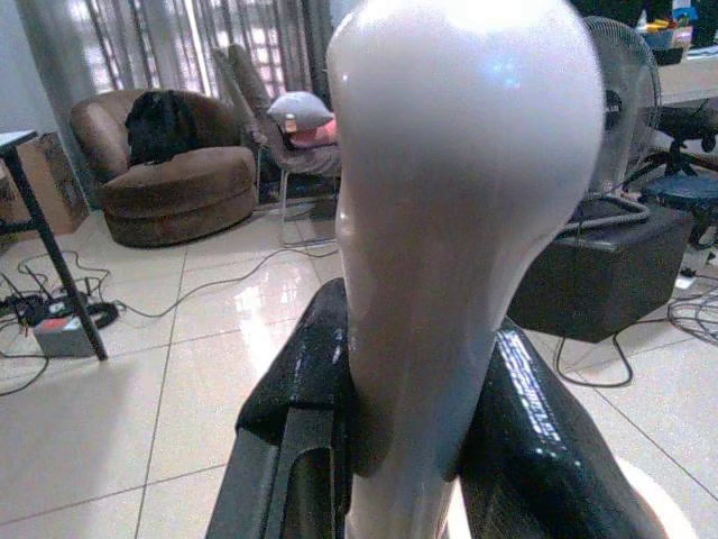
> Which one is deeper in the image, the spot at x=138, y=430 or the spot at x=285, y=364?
The spot at x=138, y=430
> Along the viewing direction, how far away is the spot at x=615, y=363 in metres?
Approx. 1.128 m
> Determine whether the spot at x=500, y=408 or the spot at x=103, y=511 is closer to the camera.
The spot at x=500, y=408
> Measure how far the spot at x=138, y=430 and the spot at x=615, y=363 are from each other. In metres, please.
Approx. 1.157 m
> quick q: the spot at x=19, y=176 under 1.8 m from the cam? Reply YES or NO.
YES
